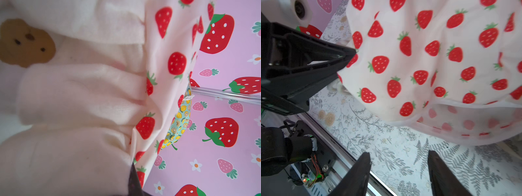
the fern sheet near (379, 135) camera distance	287mm.
the surface at (293, 147) camera distance	289mm.
the surface at (393, 175) camera distance	254mm.
the surface at (405, 114) camera distance	123mm.
the surface at (367, 98) camera distance	120mm.
the surface at (273, 176) camera distance	372mm.
straight-line distance the fern sheet near (379, 135) to the surface at (393, 175)	89mm.
the surface at (498, 42) distance from lens	124mm.
